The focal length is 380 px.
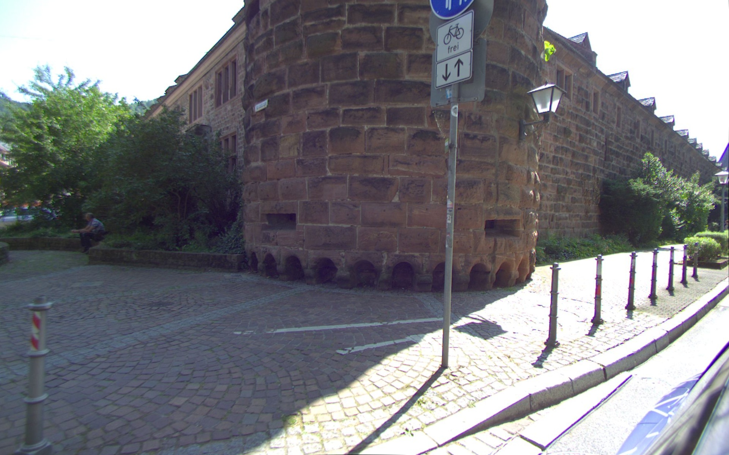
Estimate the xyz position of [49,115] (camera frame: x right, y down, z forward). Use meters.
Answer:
(-12.46, -4.18, 15.12)

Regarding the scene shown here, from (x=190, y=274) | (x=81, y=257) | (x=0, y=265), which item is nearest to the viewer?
(x=190, y=274)

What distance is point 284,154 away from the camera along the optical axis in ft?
24.3

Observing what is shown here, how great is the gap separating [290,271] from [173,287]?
2099 millimetres

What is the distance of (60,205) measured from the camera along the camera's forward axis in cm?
1483

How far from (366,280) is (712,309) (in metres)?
6.34

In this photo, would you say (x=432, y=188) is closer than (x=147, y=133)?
Yes

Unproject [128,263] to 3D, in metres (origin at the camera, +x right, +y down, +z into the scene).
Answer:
(-5.54, 0.93, 9.02)

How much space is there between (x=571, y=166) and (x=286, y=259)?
15.5m

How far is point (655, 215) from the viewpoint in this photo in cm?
2090

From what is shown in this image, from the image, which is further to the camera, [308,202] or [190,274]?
[190,274]

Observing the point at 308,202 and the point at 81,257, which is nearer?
the point at 308,202

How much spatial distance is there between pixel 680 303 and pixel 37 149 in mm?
20453

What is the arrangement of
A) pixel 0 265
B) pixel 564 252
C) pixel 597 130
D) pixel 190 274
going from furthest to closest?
pixel 597 130, pixel 564 252, pixel 0 265, pixel 190 274

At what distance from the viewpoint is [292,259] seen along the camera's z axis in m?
7.44

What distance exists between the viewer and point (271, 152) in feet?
24.9

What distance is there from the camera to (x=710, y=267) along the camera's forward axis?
11521mm

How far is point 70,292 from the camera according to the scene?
243 inches

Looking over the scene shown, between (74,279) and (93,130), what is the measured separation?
11.0 meters

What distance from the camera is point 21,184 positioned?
13763 mm

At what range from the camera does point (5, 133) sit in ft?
49.7

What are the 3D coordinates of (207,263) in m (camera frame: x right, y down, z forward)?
(-3.45, 0.88, 8.54)

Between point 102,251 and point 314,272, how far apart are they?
19.1ft
